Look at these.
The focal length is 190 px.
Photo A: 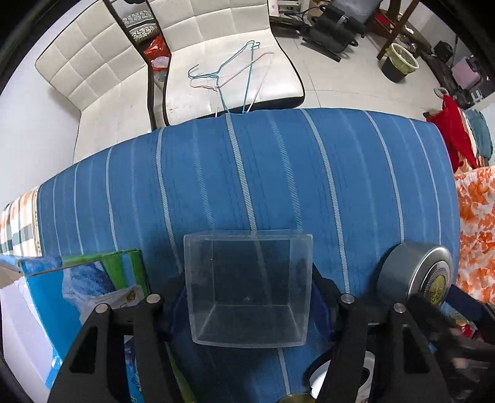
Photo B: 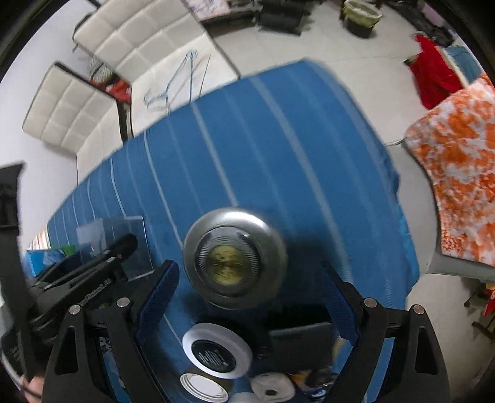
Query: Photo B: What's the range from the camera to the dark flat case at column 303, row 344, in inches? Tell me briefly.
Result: Roughly 4.9 inches from the viewpoint.
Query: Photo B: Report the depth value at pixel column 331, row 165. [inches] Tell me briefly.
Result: Roughly 5.5 inches.
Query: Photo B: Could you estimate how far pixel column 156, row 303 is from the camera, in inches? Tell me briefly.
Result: Roughly 3.2 inches.
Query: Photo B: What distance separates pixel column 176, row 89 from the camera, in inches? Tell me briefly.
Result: Its depth is about 19.7 inches.
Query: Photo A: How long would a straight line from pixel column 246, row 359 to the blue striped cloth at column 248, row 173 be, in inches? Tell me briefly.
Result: Just about 6.7 inches.
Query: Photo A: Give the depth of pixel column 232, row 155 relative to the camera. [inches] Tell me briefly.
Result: It's roughly 5.9 inches from the lens.
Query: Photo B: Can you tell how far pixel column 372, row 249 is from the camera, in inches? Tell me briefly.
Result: Around 5.3 inches.
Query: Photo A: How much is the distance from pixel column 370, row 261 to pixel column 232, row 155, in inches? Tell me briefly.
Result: About 6.0 inches apart.
